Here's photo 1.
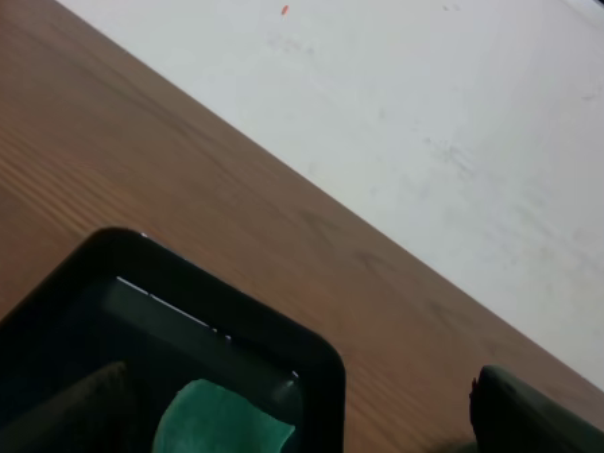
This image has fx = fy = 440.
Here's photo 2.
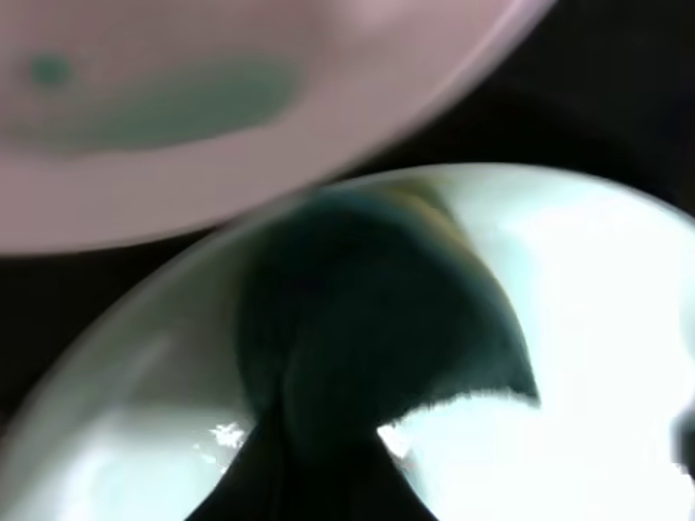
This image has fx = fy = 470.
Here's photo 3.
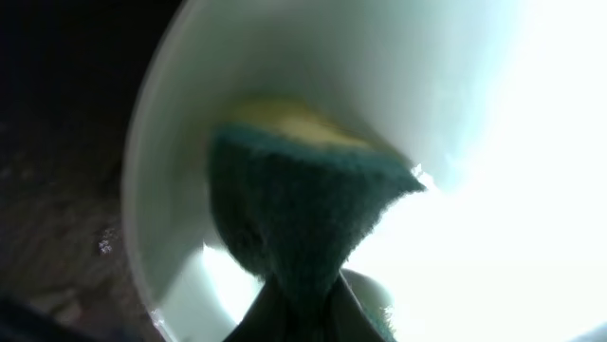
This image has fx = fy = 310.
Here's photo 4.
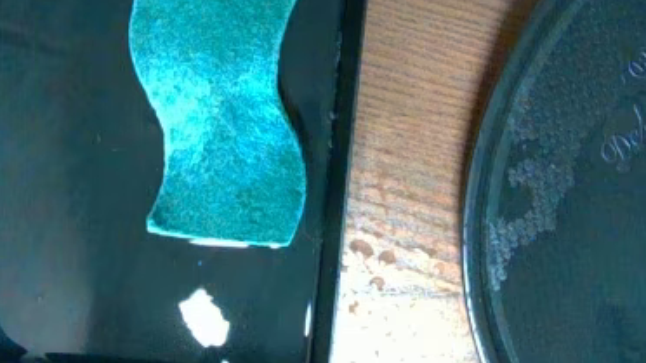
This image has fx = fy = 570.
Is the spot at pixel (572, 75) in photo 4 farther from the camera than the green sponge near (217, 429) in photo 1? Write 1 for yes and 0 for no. 1
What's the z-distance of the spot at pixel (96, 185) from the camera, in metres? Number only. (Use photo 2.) 0.082
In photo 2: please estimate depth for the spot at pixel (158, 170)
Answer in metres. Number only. 0.084
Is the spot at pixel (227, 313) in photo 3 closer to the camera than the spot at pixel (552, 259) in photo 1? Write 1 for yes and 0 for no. 1
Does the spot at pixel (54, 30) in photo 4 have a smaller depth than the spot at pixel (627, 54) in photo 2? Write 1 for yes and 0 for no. 0
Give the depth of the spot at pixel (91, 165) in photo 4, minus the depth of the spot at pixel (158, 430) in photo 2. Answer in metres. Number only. 0.167
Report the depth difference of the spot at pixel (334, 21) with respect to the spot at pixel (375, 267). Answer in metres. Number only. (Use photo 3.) -0.033
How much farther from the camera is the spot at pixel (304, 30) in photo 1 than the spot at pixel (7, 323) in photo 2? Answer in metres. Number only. 0.452
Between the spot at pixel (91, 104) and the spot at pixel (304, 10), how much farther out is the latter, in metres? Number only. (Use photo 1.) 0.076
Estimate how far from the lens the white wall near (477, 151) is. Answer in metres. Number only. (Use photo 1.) 0.557
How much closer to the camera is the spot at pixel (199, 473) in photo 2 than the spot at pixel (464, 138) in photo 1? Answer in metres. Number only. 0.448
